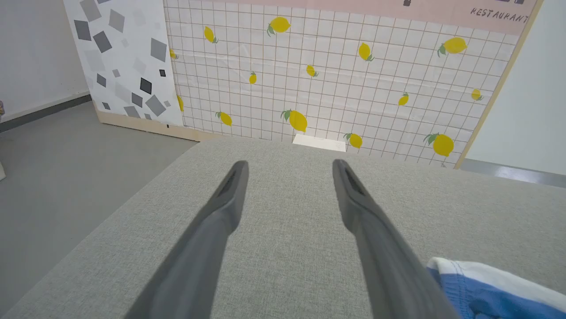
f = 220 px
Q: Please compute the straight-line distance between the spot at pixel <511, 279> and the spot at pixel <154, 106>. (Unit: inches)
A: Approximately 50 inches
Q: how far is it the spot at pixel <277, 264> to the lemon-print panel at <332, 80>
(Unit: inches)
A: Approximately 29 inches
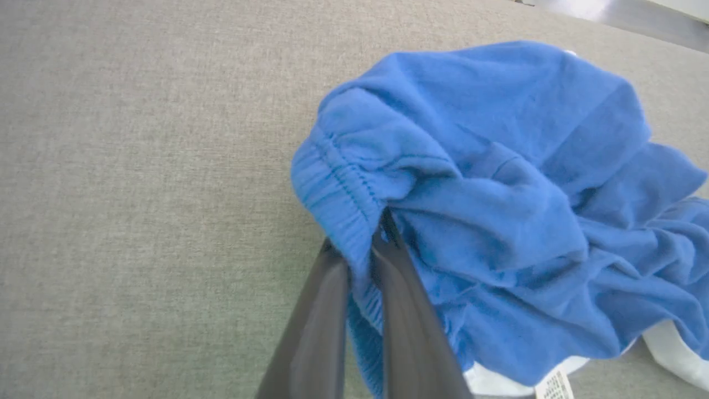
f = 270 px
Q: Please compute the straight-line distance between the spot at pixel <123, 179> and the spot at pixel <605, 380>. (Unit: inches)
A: Approximately 12 inches
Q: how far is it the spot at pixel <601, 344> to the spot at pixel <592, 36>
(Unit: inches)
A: Approximately 11 inches
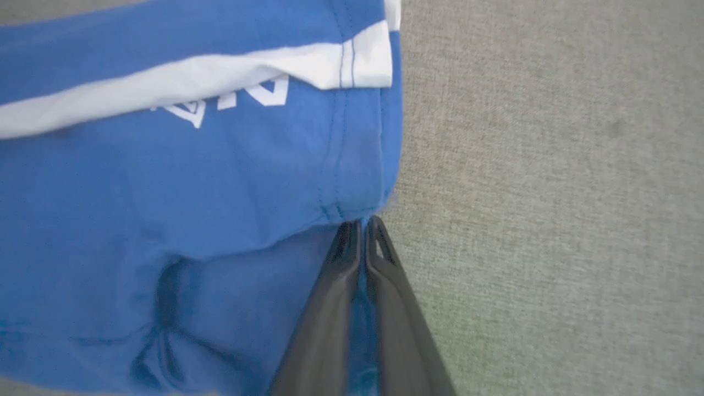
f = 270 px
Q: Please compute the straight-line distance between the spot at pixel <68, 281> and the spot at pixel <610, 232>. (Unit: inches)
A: Approximately 9 inches
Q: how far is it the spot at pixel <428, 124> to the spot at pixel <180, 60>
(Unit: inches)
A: Approximately 4 inches
